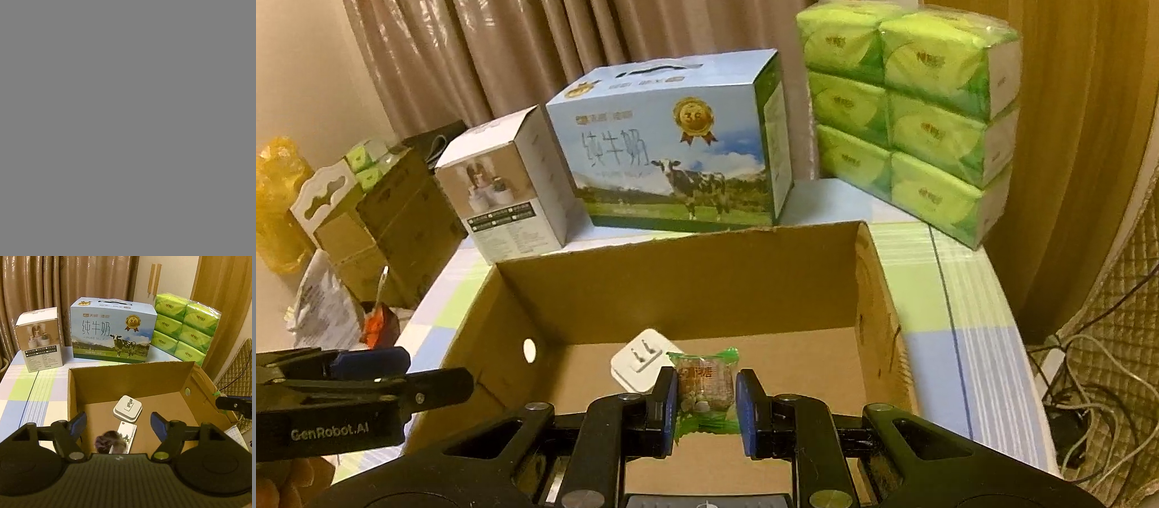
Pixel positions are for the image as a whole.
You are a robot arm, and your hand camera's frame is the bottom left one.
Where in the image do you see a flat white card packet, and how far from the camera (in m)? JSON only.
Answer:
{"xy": [128, 430], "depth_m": 0.316}

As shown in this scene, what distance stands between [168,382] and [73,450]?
1.230 ft

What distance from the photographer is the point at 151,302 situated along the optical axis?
854 millimetres

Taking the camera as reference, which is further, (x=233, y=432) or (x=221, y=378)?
(x=221, y=378)

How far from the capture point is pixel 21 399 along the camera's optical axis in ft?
1.143

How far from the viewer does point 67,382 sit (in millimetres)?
428

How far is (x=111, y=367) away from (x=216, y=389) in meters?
0.260

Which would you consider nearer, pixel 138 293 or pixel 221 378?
pixel 221 378

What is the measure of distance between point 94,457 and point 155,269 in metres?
0.982

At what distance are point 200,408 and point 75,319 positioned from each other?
463 millimetres

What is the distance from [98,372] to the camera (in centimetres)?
31.1

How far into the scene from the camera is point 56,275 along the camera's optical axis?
853 millimetres

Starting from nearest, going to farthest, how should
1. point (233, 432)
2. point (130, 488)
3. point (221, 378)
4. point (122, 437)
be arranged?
point (130, 488) < point (122, 437) < point (233, 432) < point (221, 378)

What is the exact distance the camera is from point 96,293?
107.9 cm

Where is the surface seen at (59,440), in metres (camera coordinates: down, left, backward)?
(0.034, 0.038, -0.071)

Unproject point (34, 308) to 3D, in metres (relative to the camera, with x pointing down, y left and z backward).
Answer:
(-0.668, 0.826, -0.999)

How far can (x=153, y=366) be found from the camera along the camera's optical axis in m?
0.345

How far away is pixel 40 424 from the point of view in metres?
0.312
